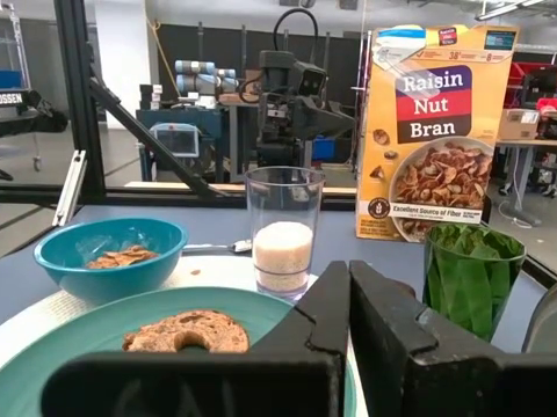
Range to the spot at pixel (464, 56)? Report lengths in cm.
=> 50.4
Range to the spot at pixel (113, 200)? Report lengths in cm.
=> 74.8
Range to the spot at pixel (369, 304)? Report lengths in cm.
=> 7.6
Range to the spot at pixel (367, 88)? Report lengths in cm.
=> 55.8
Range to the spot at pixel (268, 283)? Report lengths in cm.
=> 40.9
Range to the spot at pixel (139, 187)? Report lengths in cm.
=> 79.8
